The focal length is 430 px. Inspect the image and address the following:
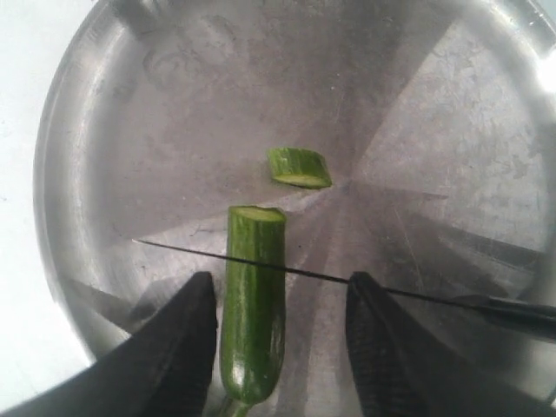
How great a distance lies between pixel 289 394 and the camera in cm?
18.6

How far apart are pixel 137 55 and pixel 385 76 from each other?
0.391 feet

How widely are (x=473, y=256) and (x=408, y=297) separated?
0.039 m

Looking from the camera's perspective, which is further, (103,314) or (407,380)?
(103,314)

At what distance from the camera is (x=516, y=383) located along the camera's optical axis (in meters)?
0.198

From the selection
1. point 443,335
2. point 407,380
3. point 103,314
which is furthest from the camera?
point 443,335

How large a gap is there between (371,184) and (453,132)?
0.051m

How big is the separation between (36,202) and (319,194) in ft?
0.400

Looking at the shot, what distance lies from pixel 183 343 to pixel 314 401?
0.125 m

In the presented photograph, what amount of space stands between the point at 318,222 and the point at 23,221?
128 mm

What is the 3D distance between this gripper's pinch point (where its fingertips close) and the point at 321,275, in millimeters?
79

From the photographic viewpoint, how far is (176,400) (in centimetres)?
7.9

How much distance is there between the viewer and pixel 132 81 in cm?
19.5

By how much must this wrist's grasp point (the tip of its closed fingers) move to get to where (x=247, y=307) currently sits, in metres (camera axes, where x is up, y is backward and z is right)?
(-0.012, -0.037, -0.012)

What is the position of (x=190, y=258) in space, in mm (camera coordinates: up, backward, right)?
(-30, -188, -38)

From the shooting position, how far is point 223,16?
8.11 inches

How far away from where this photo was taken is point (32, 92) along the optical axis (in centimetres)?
19.3

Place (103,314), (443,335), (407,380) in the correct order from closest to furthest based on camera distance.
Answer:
(407,380) < (103,314) < (443,335)

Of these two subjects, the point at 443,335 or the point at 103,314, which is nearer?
the point at 103,314

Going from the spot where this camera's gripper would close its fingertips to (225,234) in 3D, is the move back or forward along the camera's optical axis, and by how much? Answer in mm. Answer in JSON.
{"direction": "forward", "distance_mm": 72}

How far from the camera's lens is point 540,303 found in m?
0.209

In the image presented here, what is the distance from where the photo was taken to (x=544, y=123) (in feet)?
0.724

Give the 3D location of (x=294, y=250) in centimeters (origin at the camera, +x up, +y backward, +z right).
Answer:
(-2.8, -19.6, 0.8)

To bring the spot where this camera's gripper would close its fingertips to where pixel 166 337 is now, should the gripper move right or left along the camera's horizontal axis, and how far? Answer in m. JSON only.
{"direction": "left", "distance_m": 0.023}

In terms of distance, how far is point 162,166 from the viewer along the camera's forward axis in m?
0.192

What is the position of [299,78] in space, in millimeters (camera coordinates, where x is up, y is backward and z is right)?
(54, -208, 11)

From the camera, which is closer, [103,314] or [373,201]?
[103,314]
